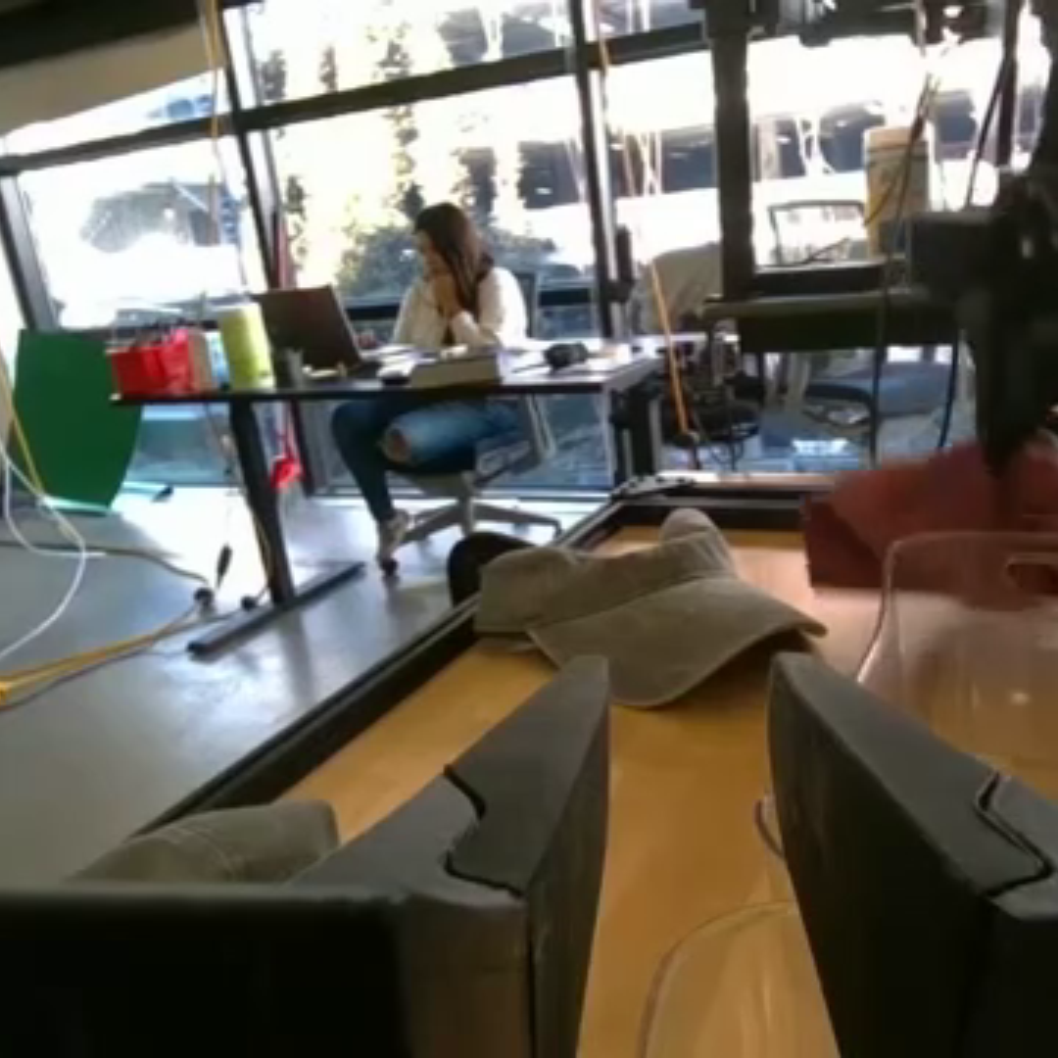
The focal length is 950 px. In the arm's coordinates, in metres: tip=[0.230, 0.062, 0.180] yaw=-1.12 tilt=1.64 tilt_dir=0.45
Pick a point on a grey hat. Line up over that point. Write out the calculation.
Grey hat: at (653, 606)
Where the gripper would land: below the image
Offset right in the image ≈ 0.004 m
Offset up in the image ≈ 0.420 m
Image right, in the arm's axes = (cos(yaw), sin(yaw)) = (cos(-1.12), sin(-1.12)) = (0.436, -0.900)
Image up, in the arm's axes = (-sin(yaw), cos(yaw)) = (0.900, 0.436)
Move = offset right × image right + offset up × image up = 0.004 × (0.436, -0.900) + 0.420 × (0.900, 0.436) = (0.380, 0.180) m
Target = tip + move = (0.230, 0.062) + (0.380, 0.180) = (0.610, 0.242) m
Length of the move = √(0.380² + 0.180²) = 0.420 m
Lined up already (within 0.02 m)? 0.420 ≥ 0.02, so no
